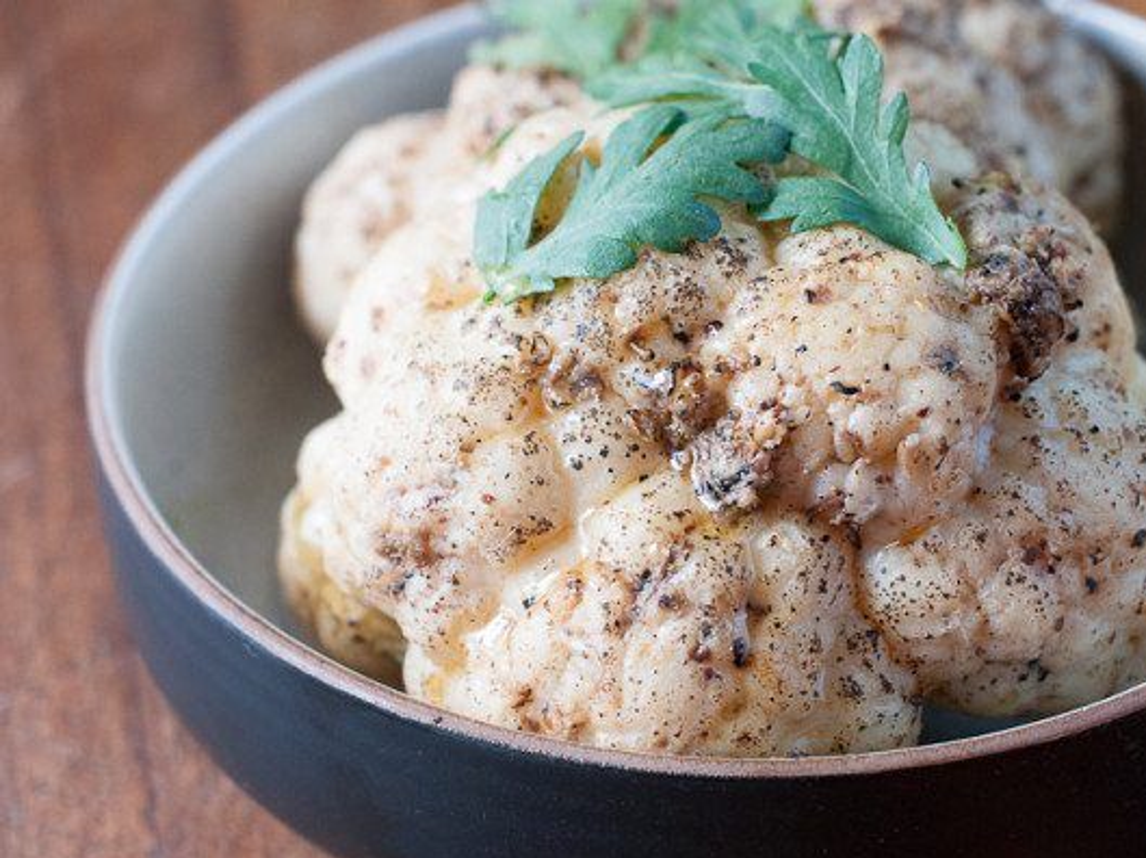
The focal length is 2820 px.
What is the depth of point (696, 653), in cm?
36.2
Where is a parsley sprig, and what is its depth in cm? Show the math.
Position in the image: (815, 126)
Opposite edges: (642, 61), (962, 239)
Apparent span = √((962 − 642)² + (239 − 61)²) = 366 px
Actual span ≈ 5.1 cm
Distance = focal length × actual span ÷ apparent span = 2820 × 5.1 ÷ 366 = 39.3 cm
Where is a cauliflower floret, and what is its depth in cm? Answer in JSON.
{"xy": [767, 488], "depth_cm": 36.7}
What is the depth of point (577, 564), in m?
0.376
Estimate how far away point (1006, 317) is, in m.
0.373
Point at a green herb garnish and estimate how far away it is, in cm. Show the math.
Position in the image: (622, 200)
Opposite edges: (475, 261), (783, 131)
Apparent span = √((783 − 475)² + (261 − 131)²) = 334 px
Actual span ≈ 4.5 cm
Distance = focal length × actual span ÷ apparent span = 2820 × 4.5 ÷ 334 = 38.0 cm
